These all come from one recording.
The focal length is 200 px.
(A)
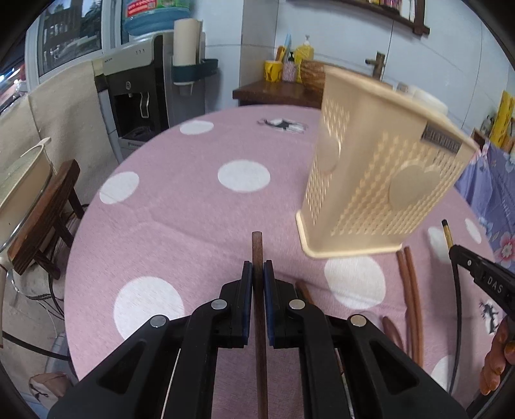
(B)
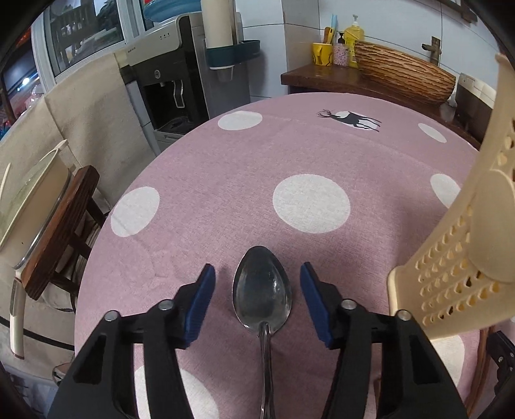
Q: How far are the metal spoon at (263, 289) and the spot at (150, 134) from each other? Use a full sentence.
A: As the crow flies, the metal spoon at (263, 289) to the spot at (150, 134) is 84.3 centimeters.
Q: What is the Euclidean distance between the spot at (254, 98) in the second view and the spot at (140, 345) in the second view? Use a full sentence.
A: distance from the spot at (254, 98) in the second view to the spot at (140, 345) in the second view is roughly 81.0 centimeters
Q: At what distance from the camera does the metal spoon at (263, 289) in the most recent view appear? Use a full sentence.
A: Looking through the camera, the metal spoon at (263, 289) in the most recent view is about 11.2 centimeters away.
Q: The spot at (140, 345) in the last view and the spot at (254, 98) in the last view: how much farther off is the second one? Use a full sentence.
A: Along the optical axis, the spot at (254, 98) in the last view is offset behind the spot at (140, 345) in the last view by 57.8 centimeters.
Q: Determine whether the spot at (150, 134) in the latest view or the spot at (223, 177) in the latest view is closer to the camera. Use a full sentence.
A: Comparing how far the spot at (150, 134) in the latest view and the spot at (223, 177) in the latest view are from the camera, the nearer is the spot at (223, 177) in the latest view.
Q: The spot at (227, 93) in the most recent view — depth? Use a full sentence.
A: From the lens, the spot at (227, 93) in the most recent view is about 56.8 centimeters away.
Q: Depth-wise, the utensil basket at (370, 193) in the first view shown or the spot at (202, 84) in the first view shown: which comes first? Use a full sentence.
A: For the utensil basket at (370, 193) in the first view shown versus the spot at (202, 84) in the first view shown, closer to the camera is the utensil basket at (370, 193) in the first view shown.
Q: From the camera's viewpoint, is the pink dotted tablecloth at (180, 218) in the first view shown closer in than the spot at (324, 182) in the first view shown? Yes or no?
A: no
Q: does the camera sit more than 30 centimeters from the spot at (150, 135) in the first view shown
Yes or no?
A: yes
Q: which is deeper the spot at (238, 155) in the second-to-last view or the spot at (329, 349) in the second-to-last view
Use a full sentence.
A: Given the spot at (238, 155) in the second-to-last view and the spot at (329, 349) in the second-to-last view, the farther one from the lens is the spot at (238, 155) in the second-to-last view.
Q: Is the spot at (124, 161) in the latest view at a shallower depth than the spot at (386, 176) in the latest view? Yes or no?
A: no
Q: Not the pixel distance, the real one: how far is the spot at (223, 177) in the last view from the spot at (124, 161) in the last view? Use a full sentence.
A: From the spot at (223, 177) in the last view to the spot at (124, 161) in the last view it is 69.4 centimeters.
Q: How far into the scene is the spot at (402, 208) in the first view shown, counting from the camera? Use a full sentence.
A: The estimated depth of the spot at (402, 208) in the first view shown from the camera is 13.3 centimeters.
